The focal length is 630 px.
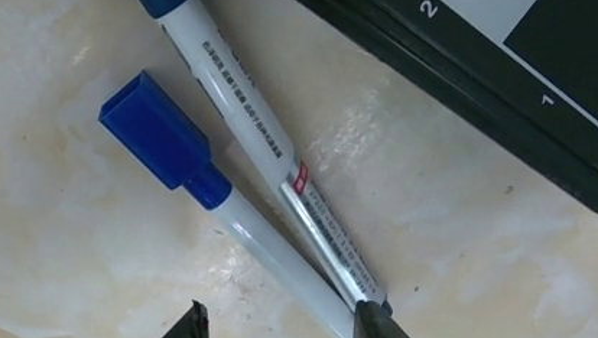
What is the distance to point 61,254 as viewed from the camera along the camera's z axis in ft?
0.517

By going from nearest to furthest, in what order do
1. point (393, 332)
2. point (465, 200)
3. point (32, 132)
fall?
point (393, 332)
point (32, 132)
point (465, 200)

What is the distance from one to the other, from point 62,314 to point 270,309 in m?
0.057

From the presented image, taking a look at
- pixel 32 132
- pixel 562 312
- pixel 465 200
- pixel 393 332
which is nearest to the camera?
pixel 393 332

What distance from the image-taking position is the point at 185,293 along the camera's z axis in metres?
0.168

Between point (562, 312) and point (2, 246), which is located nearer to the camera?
point (2, 246)

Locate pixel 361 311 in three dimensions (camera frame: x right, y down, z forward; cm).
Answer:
(1.4, 3.3, 14.1)

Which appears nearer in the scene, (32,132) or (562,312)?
(32,132)

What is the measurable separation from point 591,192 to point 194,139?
0.309 ft

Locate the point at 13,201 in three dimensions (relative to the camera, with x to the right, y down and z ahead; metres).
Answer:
(-0.069, 0.008, 0.150)

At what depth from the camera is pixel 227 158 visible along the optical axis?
155mm

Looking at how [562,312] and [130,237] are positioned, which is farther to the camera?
[562,312]

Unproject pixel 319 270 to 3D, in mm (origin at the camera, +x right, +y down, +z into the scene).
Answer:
(6, 28, 171)

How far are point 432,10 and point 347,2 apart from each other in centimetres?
1.8

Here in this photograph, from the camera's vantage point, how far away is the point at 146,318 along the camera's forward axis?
170 millimetres

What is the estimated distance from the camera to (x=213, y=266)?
16.6 cm

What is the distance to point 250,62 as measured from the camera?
146 mm

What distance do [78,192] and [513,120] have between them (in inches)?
4.05

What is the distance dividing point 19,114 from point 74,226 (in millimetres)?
30

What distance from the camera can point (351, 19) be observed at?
12.2 centimetres

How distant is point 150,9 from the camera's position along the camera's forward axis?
0.425ft

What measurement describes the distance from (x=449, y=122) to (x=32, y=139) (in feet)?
0.332

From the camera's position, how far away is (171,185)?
0.468 feet
